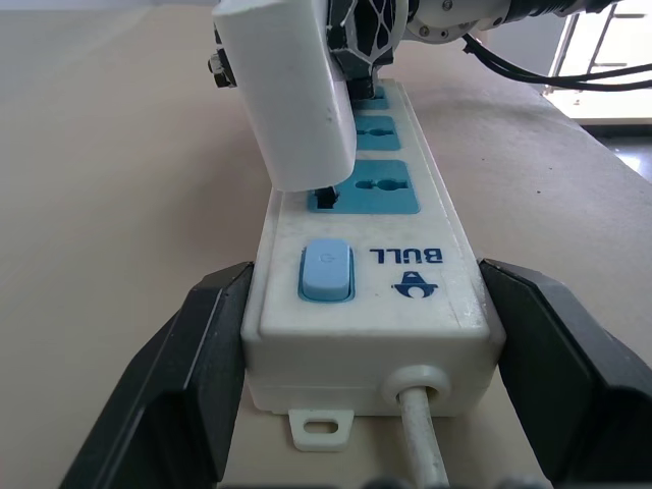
Operator: How far is the charger at (291, 98) from where the picture was taken? Answer in m.
Robot: 0.092m.
Operator: Edge to edge, how wide is the blue switch at (326, 270)? Answer in m.
Robot: 0.012m.
